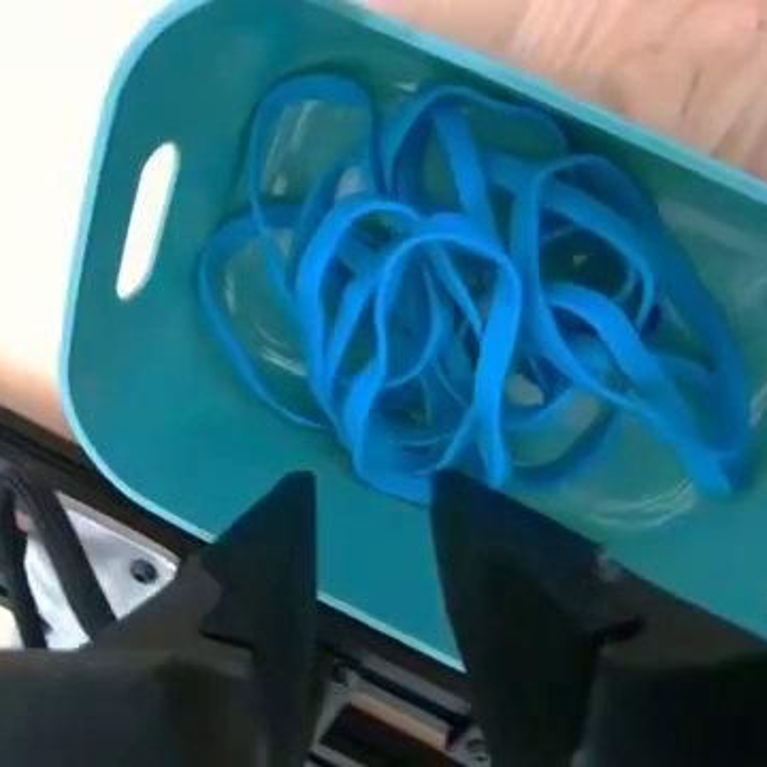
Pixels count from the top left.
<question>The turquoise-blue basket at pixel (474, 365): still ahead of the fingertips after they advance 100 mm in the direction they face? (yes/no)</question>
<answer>no</answer>
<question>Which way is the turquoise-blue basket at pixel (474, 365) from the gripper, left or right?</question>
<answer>right</answer>
